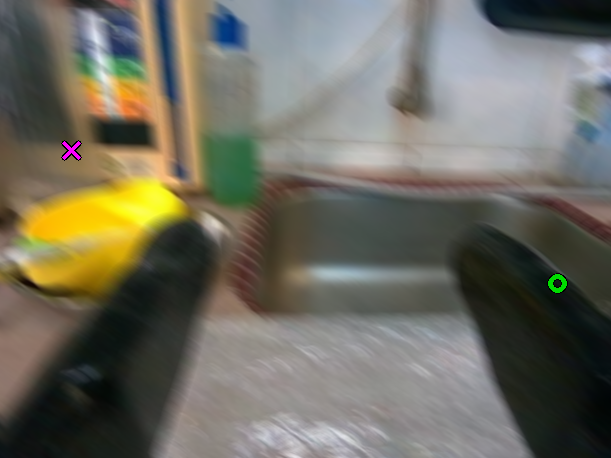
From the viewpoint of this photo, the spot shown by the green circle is 7 cm away.
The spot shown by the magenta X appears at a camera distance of 38 cm.
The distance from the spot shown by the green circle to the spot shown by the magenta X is 43 cm.
